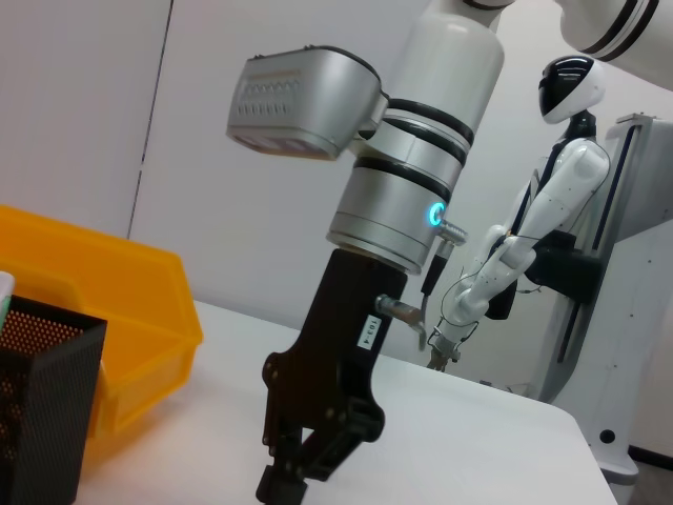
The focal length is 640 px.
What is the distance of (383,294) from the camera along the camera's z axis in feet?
1.183

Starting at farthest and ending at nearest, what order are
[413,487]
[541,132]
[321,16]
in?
[541,132], [321,16], [413,487]

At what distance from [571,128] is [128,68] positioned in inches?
59.43

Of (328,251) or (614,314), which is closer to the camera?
(328,251)

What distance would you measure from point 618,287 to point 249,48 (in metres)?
1.435

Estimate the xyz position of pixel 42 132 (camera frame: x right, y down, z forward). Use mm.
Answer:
(-311, -134, 701)

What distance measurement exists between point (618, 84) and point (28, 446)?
250.7cm

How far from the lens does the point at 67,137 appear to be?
747mm

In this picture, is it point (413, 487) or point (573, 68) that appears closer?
point (413, 487)

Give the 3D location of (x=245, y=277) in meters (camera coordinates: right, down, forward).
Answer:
(-0.109, 0.028, 0.825)

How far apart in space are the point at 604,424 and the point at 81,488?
1.832 meters

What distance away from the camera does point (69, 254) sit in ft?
1.681

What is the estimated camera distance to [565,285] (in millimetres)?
1885

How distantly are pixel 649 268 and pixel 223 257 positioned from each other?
4.661 ft

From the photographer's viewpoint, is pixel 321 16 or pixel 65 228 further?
pixel 321 16

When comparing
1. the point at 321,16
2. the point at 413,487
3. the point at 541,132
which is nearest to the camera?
the point at 413,487

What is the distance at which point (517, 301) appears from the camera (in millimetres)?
2500

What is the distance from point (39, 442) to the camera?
1.025ft

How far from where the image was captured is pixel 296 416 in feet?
1.177

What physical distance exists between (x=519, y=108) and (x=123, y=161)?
1.929 m

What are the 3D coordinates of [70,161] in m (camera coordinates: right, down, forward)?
(-0.306, -0.111, 0.764)

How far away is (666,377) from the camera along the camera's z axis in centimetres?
260.3

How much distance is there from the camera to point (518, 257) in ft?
5.959
